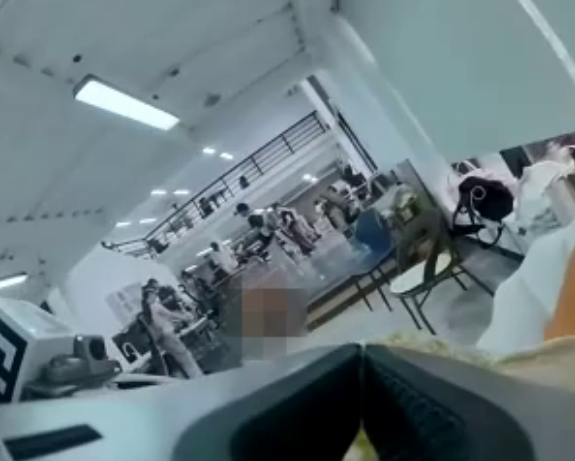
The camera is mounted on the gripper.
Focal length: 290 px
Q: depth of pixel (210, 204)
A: 4.91 meters
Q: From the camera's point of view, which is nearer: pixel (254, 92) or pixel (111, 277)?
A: pixel (254, 92)
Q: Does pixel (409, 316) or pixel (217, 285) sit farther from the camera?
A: pixel (217, 285)
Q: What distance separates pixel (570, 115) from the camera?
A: 0.72 meters
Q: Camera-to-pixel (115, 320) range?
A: 5.47 meters
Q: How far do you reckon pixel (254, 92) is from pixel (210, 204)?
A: 2.04 meters
